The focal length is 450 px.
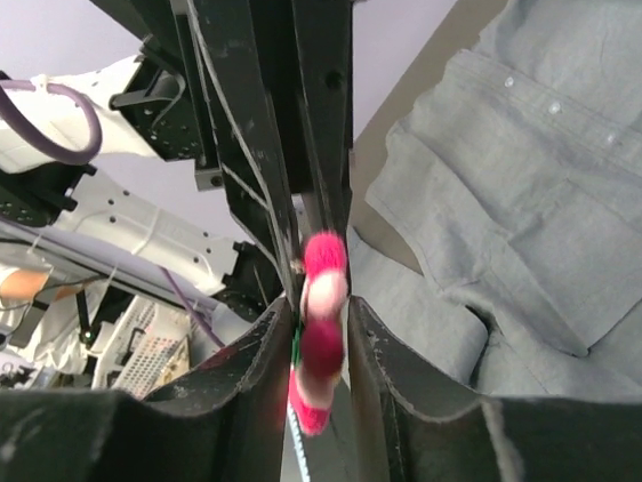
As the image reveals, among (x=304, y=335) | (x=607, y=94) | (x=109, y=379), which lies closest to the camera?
(x=304, y=335)

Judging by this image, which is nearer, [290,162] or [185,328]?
[290,162]

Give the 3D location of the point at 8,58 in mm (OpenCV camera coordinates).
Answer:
(-453, -264, 653)

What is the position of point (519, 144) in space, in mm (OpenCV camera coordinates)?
(203, -99, 451)

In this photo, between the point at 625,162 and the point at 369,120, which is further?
the point at 369,120

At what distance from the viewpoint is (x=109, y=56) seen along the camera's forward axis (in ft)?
2.23

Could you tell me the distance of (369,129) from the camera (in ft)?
2.51

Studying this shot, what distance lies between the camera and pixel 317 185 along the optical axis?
0.17m

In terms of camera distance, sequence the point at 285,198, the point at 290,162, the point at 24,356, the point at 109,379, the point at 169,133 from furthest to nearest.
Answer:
the point at 24,356
the point at 109,379
the point at 169,133
the point at 290,162
the point at 285,198

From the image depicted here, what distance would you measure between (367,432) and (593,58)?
0.48 m

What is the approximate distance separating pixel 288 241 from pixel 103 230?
39.4 centimetres

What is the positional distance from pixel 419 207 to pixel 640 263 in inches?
10.46

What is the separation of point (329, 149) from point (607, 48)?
0.40 meters

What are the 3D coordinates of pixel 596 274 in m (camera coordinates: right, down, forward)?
(0.209, 0.025, 0.331)

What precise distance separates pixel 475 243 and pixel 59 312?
158.2 cm

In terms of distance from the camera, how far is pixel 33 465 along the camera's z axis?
31 mm

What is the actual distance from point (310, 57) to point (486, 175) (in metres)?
0.36

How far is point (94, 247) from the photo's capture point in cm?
83.0

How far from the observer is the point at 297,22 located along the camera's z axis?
0.16 metres

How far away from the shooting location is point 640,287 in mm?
297

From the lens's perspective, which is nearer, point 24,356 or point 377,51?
point 377,51

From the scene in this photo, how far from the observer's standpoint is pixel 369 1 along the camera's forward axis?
747mm

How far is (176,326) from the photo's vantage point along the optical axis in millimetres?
961
